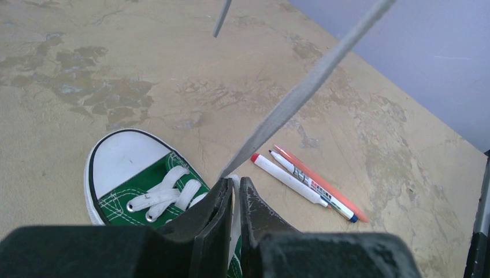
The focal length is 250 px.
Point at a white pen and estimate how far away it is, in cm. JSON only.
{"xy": [262, 162], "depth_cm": 29.3}
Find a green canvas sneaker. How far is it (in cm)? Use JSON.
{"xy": [143, 185], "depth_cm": 19.9}
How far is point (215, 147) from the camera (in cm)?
29.5
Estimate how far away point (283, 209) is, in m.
0.275
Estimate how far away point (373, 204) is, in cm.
32.3
